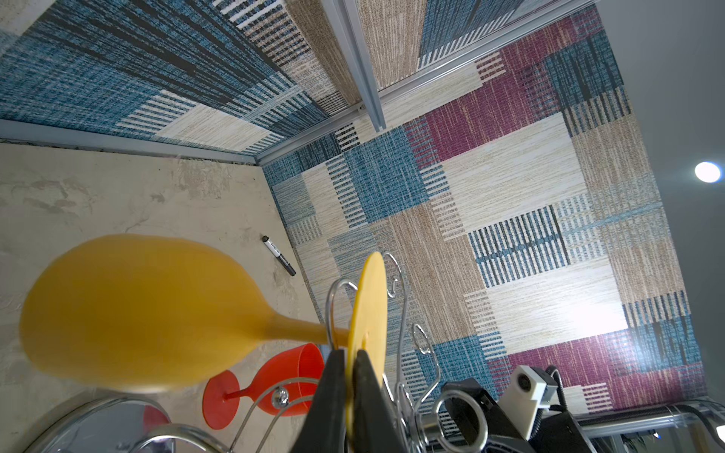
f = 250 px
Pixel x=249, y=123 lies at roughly 0.570m from the camera.
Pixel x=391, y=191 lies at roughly 0.746m from the camera.
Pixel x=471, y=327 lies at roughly 0.750m from the camera.
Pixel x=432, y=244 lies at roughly 0.740m from the camera.
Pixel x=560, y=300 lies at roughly 0.687m from the camera.
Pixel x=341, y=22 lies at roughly 0.257m from the camera.
